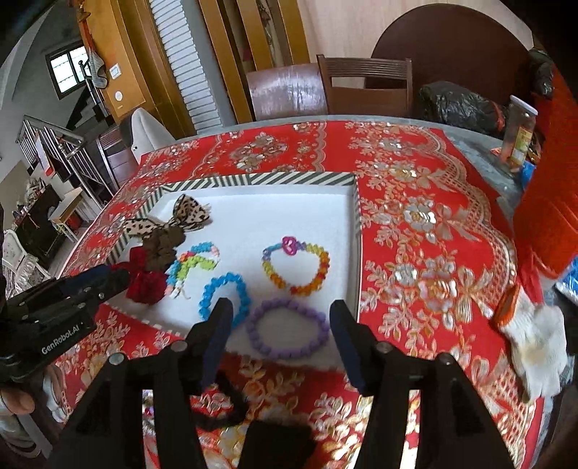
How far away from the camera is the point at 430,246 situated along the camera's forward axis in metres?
0.211

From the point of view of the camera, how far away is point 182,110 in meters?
0.991

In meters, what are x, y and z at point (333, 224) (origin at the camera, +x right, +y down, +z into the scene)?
(0.065, -0.027, 0.258)

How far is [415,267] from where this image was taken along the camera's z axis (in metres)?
0.202

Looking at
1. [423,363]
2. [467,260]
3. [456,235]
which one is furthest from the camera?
[456,235]

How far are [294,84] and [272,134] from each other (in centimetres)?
53.1

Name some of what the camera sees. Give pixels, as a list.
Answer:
- purple round-bead bracelet (288, 330)

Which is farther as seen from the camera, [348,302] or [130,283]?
[130,283]

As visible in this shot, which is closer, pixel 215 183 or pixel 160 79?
pixel 215 183

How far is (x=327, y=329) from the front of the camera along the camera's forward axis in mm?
179

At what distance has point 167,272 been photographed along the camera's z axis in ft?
0.841

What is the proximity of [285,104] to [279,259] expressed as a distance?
90.0 cm

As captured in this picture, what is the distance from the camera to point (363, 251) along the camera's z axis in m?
0.229

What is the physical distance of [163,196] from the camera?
1.177ft

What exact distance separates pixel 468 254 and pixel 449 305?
3.08 inches

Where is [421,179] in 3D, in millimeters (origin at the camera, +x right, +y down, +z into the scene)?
(226, -108, 286)

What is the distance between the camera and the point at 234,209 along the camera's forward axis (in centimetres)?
31.1

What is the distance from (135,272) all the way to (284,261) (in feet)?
0.643
